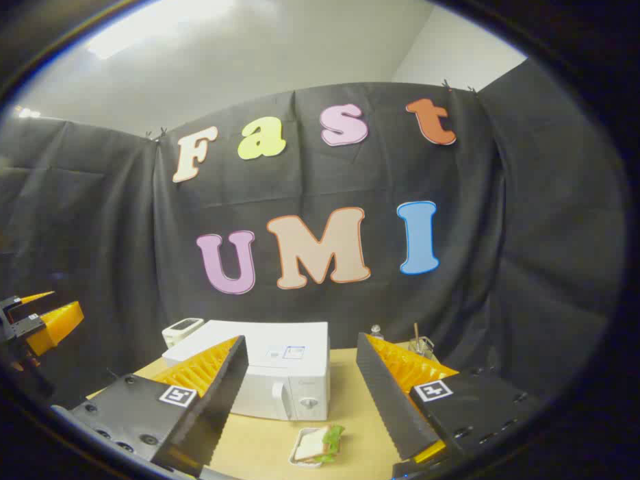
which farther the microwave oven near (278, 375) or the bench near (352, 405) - The bench
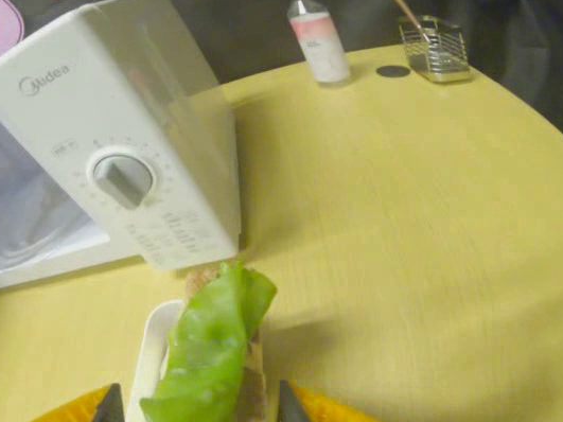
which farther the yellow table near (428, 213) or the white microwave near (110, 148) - The yellow table
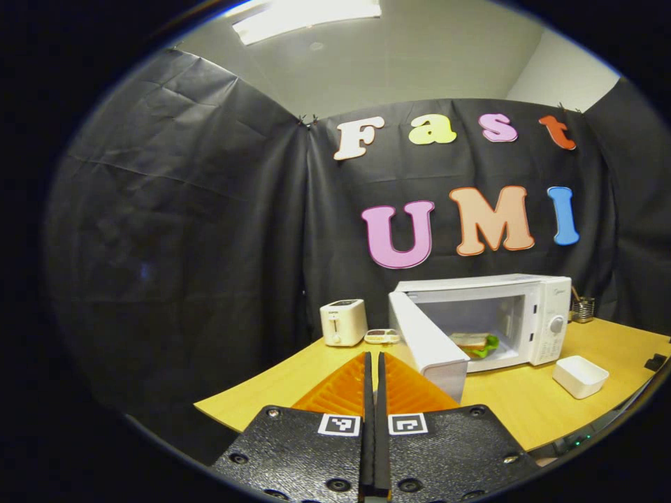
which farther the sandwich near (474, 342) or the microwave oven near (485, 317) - The microwave oven
